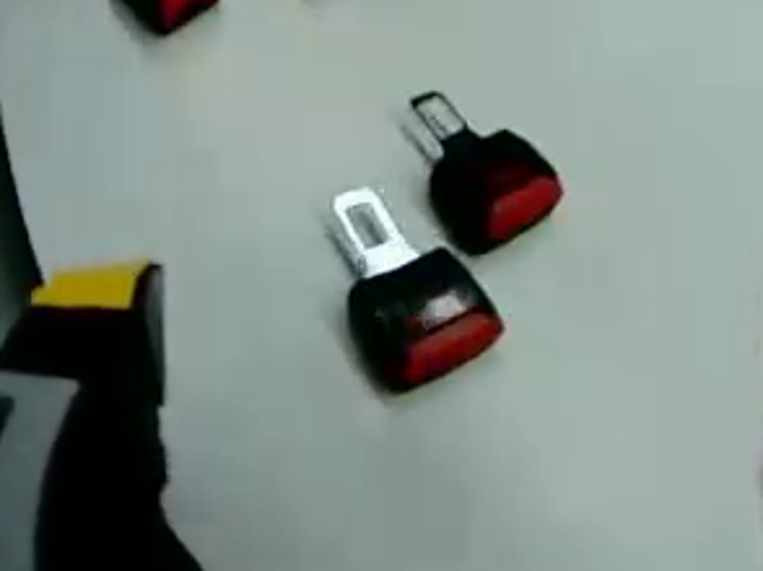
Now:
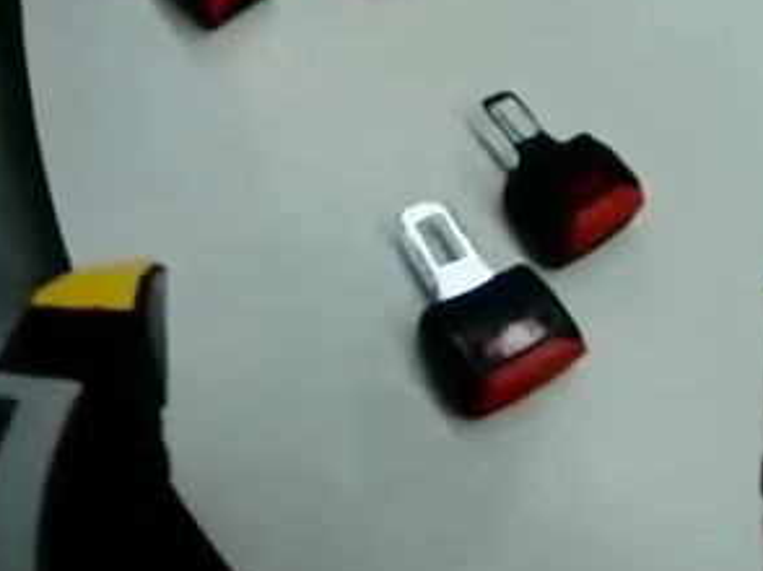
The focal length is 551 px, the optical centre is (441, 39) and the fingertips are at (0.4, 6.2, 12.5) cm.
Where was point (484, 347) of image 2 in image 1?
[405, 323]
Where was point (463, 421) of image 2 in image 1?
[388, 393]
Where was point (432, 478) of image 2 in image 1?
[360, 448]
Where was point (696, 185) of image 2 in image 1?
[628, 181]
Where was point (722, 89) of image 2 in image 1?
[651, 93]
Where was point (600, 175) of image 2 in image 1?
[520, 167]
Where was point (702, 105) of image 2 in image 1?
[628, 107]
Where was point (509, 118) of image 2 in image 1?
[436, 115]
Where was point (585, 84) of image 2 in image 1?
[518, 88]
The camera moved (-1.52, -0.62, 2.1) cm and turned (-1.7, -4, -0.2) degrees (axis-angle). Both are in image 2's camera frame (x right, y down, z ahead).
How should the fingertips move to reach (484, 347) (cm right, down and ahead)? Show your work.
In image 1: (405, 323)
Lens distortion: too large to triangulate
Estimated depth ~ 16.4 cm
Right of the camera ~ 1.4 cm
Down from the camera ~ 10.3 cm
Offset = (right, down, depth) - fingertips = (1.4, 10.3, 16.4) - (0.4, 6.2, 12.5) = (1.0, 4.1, 3.9) cm
Between the fingers? no
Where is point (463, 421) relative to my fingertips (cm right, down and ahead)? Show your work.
In image 1: (388, 393)
Lens distortion: too large to triangulate
Estimated depth ~ 16.5 cm
Right of the camera ~ 0.8 cm
Down from the camera ~ 13.9 cm
Offset = (right, down, depth) - fingertips = (0.8, 13.9, 16.5) - (0.4, 6.2, 12.5) = (0.4, 7.7, 4.0) cm
Between the fingers? no
